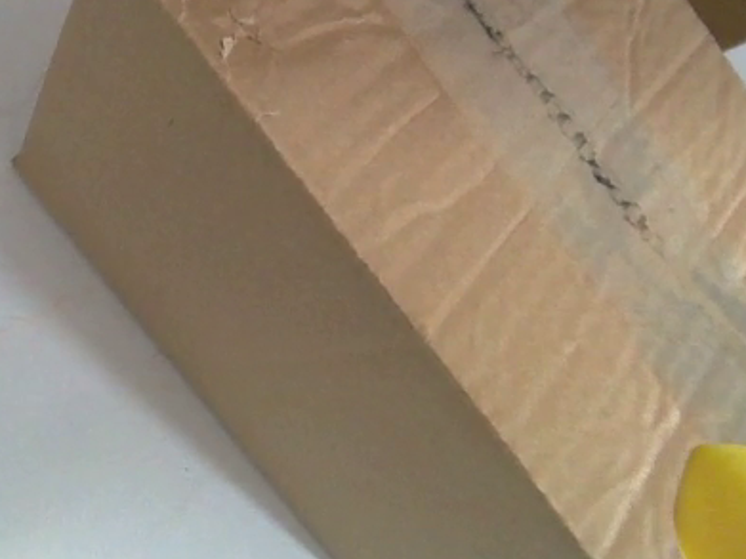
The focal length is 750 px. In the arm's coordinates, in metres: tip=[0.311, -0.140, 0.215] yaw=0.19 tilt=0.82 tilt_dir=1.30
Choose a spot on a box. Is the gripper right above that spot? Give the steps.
Box: at (392, 130)
Spot straight below the gripper: (65, 443)
Gap right in the picture ~ 0.037 m
Gap up in the picture ~ 0.063 m
Picture right, in the arm's axes = (cos(yaw), sin(yaw)) = (cos(0.19), sin(0.19)) = (0.982, 0.189)
Picture up, in the arm's axes = (-sin(yaw), cos(yaw)) = (-0.189, 0.982)
Move = gap right * picture right + gap up * picture up = 0.037 * (0.982, 0.189) + 0.063 * (-0.189, 0.982) = (0.024, 0.069) m
Target = tip + move = (0.311, -0.140) + (0.024, 0.069) = (0.335, -0.071) m
Distance to move = sqrt(0.024**2 + 0.069**2) = 0.073 m
Lined up (within 0.02 m)? 0.073 >= 0.02, so no
